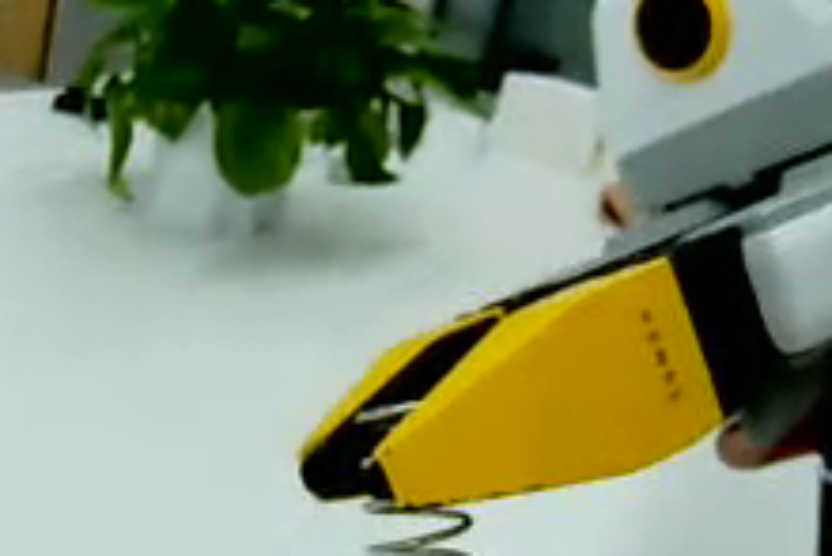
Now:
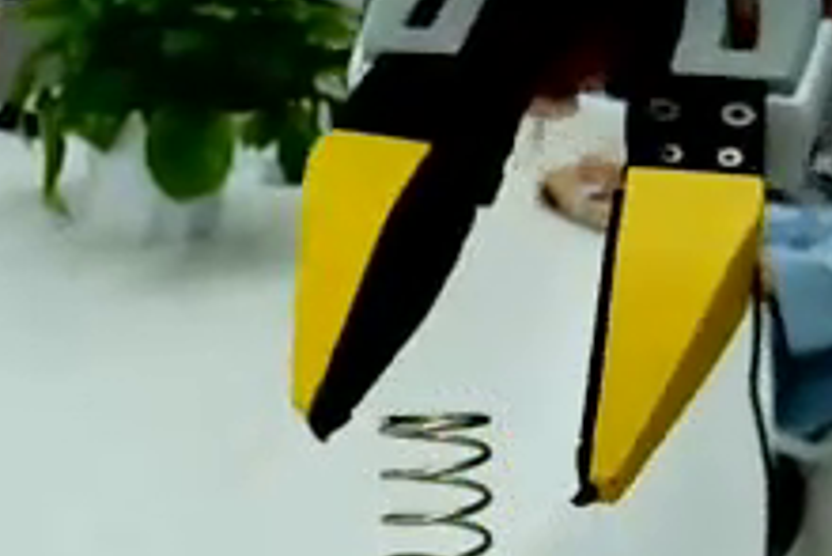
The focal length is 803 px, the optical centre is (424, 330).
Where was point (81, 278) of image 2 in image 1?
[143, 265]
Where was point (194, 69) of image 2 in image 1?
[267, 66]
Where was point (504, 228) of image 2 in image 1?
[563, 240]
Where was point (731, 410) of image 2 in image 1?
hidden
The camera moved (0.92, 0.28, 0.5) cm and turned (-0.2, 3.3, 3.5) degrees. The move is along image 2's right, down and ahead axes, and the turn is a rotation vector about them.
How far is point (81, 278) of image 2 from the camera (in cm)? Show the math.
Match in image 1: (143, 265)
Lens distortion: too large to triangulate
Estimated depth ≈ 61.4 cm
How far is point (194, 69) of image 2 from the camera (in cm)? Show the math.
Match in image 1: (267, 66)
Lens distortion: too large to triangulate
Estimated depth ≈ 61.5 cm
